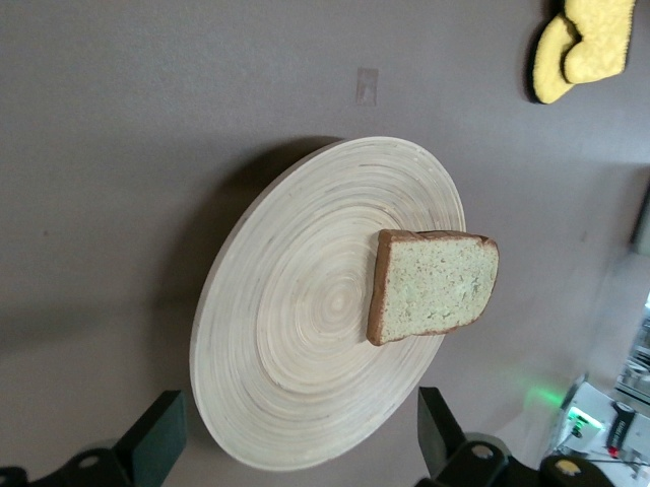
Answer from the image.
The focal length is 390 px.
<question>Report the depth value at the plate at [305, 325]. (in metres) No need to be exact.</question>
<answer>About 0.35 meters</answer>
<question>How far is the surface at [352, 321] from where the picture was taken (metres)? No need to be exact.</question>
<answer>About 0.38 meters</answer>
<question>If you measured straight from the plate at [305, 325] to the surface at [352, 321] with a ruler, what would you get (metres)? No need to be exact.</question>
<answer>About 0.06 meters</answer>
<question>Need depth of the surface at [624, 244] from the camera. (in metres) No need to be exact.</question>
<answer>About 1.02 meters</answer>
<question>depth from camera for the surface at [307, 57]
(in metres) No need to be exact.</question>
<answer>About 0.29 meters</answer>
